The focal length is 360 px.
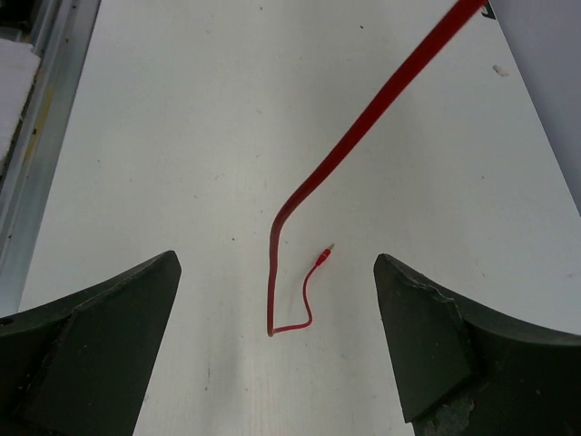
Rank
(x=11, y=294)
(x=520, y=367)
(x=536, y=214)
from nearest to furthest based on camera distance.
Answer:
1. (x=520, y=367)
2. (x=11, y=294)
3. (x=536, y=214)

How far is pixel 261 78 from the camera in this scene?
1.540ft

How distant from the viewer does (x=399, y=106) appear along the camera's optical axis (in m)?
0.522

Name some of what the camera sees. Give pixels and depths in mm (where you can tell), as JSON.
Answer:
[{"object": "small plug", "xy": [324, 257], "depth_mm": 383}, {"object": "cable", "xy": [381, 101]}]

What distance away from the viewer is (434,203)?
1.518 feet

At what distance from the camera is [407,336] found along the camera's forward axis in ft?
0.374

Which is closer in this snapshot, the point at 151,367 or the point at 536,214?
the point at 151,367

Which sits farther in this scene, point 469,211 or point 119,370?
point 469,211

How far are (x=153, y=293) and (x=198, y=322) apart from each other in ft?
0.687

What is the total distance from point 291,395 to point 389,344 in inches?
8.64

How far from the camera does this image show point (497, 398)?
6.8 cm

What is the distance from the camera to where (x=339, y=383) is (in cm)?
33.5

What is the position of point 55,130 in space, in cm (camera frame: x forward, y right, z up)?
(36.3, -24.2, 9.6)

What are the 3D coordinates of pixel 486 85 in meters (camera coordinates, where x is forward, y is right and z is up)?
(0.606, 0.337, 0.237)

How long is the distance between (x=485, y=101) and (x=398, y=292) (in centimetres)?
59.1

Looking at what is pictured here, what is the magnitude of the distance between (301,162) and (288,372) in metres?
0.237

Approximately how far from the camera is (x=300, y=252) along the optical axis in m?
0.381

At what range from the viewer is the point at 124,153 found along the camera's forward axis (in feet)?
1.218
